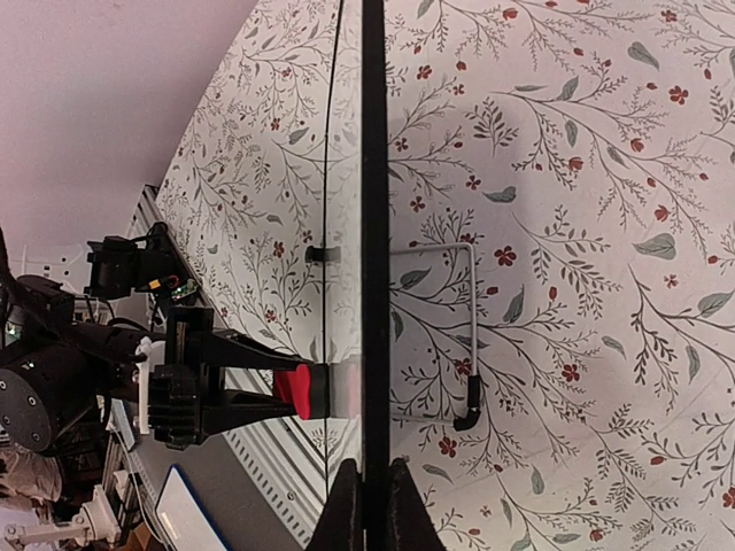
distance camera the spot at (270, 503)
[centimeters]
approx. 42.7 centimeters
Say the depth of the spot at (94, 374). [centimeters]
approx. 22.1 centimeters
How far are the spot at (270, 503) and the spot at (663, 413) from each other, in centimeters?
approx. 44.2 centimeters
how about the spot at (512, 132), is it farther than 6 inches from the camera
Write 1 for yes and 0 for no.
1
